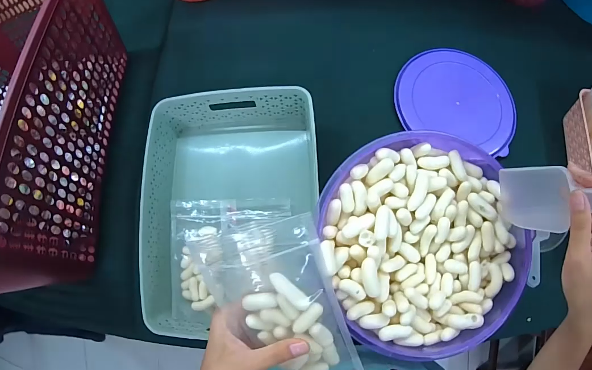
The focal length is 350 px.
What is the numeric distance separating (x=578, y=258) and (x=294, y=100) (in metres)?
0.392

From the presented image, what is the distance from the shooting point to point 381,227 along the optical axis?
29.2 centimetres

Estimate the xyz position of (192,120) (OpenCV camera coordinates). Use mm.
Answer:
(-158, -98, 509)

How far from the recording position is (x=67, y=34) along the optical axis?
37.2 centimetres

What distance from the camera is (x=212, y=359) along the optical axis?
257mm

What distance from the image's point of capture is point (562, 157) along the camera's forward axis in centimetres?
45.1

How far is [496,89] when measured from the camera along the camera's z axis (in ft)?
1.577

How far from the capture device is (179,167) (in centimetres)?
50.8

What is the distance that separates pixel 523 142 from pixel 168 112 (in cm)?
55.5

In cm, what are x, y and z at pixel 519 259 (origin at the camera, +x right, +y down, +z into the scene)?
(21.5, 7.3, 28.3)

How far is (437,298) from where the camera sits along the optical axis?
0.936 feet

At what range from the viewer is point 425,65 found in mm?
503

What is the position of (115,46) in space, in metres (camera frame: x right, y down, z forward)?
(-0.332, -0.250, 0.539)

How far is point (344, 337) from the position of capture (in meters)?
0.268
